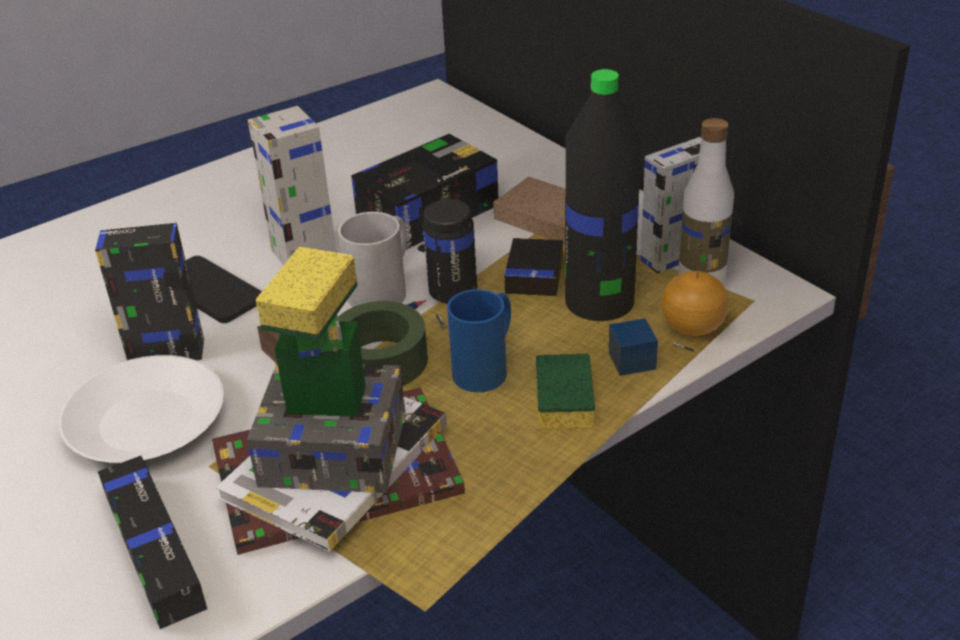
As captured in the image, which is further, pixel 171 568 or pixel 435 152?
pixel 435 152

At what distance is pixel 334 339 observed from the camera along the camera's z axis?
1.109 meters

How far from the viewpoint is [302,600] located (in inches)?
43.98

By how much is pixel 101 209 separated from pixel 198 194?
0.142 m

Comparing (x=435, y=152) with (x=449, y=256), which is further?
(x=435, y=152)

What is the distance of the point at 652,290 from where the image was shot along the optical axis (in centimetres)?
149.7

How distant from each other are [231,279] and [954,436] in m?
1.539

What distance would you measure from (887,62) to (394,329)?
0.646 metres

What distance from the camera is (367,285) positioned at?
57.41 inches

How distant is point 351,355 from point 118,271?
1.183 feet

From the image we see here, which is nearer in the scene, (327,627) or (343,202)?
(343,202)

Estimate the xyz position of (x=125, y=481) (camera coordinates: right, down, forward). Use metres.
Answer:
(-0.367, 0.167, 1.203)

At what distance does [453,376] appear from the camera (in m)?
1.363

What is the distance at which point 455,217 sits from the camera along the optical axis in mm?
1424

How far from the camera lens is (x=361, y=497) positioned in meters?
1.176

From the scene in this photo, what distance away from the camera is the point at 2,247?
1649 millimetres

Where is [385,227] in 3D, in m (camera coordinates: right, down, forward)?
(-0.121, -0.118, 1.488)
